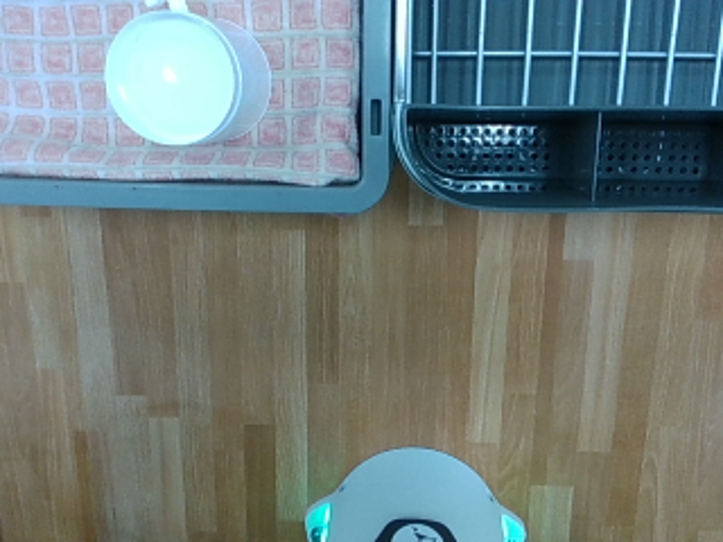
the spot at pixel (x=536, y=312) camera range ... 54.6 centimetres.
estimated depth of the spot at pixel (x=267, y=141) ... 42.6 centimetres.
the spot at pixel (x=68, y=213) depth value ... 54.6 centimetres.
